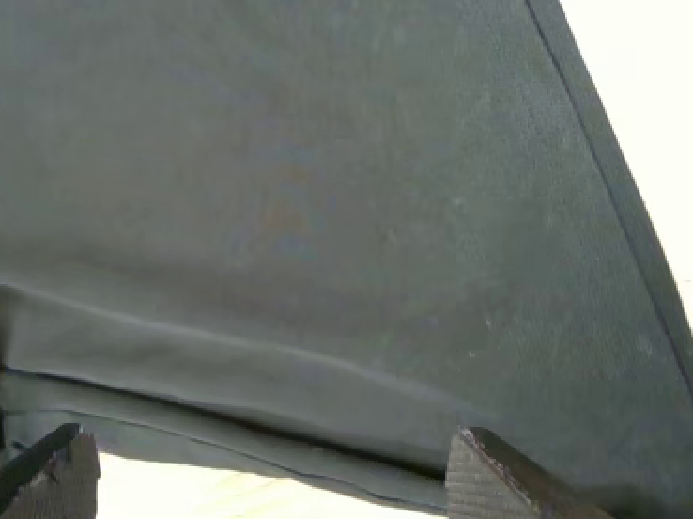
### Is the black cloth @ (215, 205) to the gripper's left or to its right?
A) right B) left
B

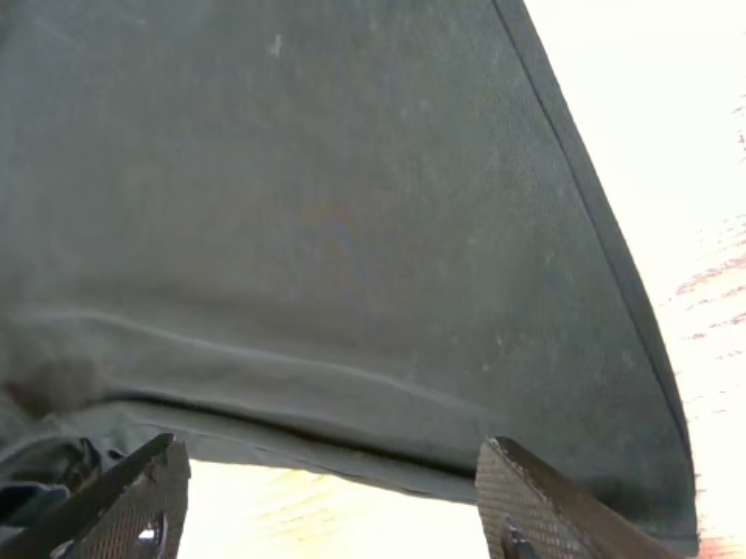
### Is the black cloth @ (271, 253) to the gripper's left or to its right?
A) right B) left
B

